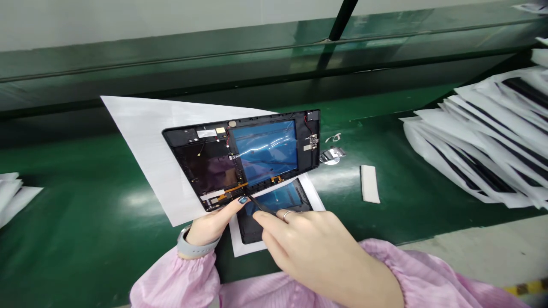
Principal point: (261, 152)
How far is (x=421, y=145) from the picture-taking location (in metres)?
0.340

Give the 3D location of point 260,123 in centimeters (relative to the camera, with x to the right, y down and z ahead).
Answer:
(-0.1, -5.5, 18.7)

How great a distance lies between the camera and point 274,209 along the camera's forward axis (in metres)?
0.281

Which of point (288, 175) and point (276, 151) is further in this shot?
point (288, 175)

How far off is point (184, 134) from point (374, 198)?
1.303 feet

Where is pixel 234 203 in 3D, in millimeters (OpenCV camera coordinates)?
(-40, 99, 195)

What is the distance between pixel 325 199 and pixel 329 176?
0.071m

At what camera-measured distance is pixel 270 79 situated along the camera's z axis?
515 millimetres

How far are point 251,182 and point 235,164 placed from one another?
51mm

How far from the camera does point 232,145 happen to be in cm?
17.8

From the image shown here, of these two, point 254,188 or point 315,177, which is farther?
point 315,177

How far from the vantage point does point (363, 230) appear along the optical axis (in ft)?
0.887

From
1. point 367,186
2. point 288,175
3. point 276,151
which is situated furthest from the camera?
point 367,186

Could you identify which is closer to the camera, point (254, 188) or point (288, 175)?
point (254, 188)

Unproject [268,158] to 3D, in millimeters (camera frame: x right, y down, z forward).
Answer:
(12, 12, 213)

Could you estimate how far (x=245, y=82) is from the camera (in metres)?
0.504

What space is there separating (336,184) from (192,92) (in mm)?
633

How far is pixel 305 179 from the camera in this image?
0.307 m

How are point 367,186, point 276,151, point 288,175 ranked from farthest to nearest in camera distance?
point 367,186 > point 288,175 > point 276,151

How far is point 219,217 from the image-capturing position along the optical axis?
0.591 ft

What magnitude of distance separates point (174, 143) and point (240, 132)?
7.7 centimetres

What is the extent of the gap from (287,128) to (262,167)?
0.091 meters

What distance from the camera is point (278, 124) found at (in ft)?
0.668
